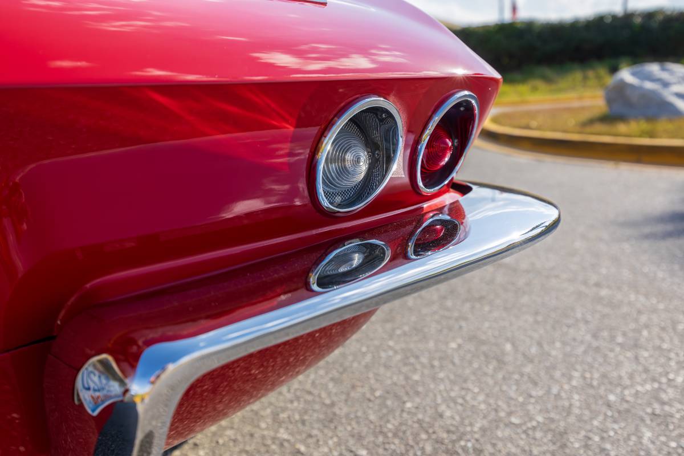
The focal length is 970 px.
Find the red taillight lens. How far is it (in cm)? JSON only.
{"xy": [447, 141], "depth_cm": 123.7}
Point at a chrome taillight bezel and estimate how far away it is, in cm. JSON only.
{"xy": [329, 143], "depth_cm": 106.0}
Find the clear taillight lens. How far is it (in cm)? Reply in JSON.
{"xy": [358, 154], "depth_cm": 111.3}
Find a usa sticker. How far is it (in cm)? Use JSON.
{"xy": [99, 384], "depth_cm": 90.5}
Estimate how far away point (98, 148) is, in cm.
91.1
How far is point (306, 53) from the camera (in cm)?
104.1
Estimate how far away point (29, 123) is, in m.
0.876
